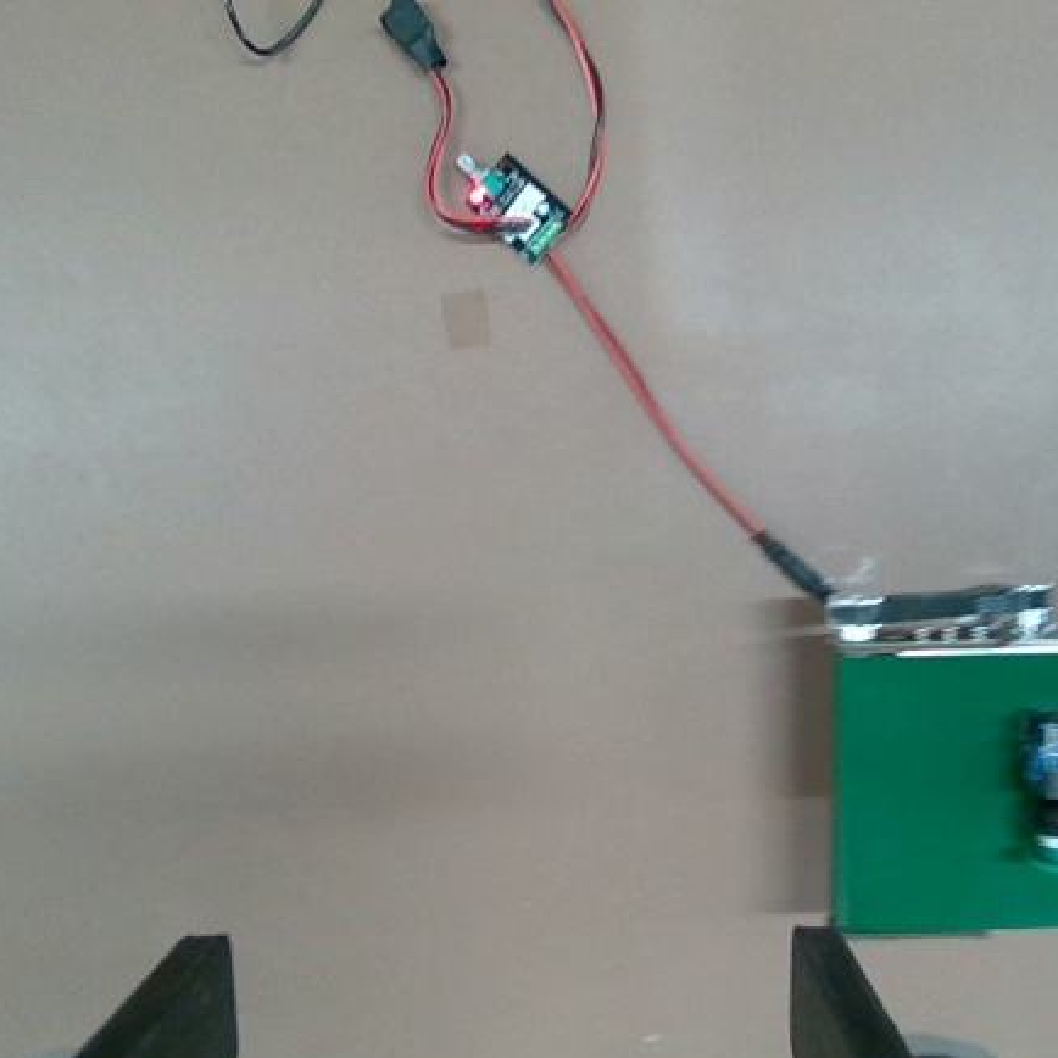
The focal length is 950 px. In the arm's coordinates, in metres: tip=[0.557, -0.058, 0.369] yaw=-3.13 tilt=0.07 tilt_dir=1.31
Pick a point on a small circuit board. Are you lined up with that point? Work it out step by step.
Small circuit board: at (508, 193)
Spot straight below the gripper: (572, 603)
Error right in the image ~ -0.030 m
Error up in the image ~ 0.220 m
Image right, in the arm's axes = (cos(yaw), sin(yaw)) = (cos(-3.13), sin(-3.13)) = (-1.000, -0.012)
Image up, in the arm's axes = (-sin(yaw), cos(yaw)) = (0.012, -1.000)
Move = error right * image right + error up * image up = -0.030 * (-1.000, -0.012) + 0.220 * (0.012, -1.000) = (0.033, -0.220) m
New position = tip + move = (0.557, -0.058) + (0.033, -0.220) = (0.590, -0.278) m
Length of the move = sqrt(0.033**2 + (-0.220)**2) = 0.222 m
Lined up (within 0.02 m)? 0.222 >= 0.02, so no
